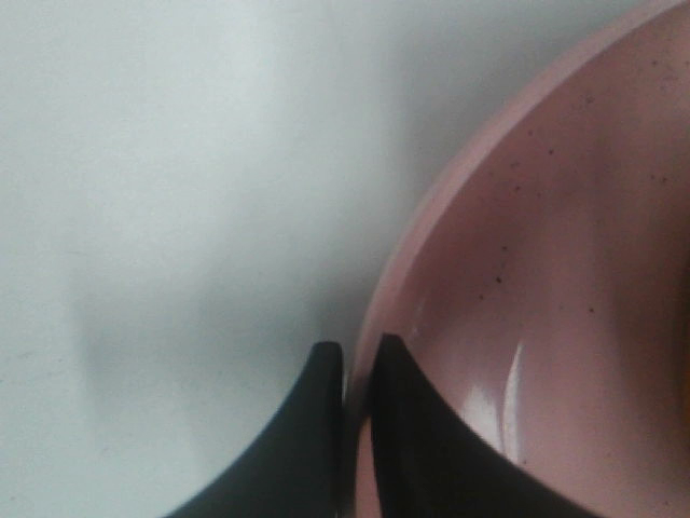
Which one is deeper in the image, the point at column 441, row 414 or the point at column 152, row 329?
The point at column 152, row 329
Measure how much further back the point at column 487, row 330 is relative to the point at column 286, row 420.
About 4.0 cm
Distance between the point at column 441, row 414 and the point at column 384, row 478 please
About 2.2 cm
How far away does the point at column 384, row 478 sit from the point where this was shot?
About 9.8 cm
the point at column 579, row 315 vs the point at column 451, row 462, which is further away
The point at column 579, row 315
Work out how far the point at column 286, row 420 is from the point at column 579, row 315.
About 7.7 cm
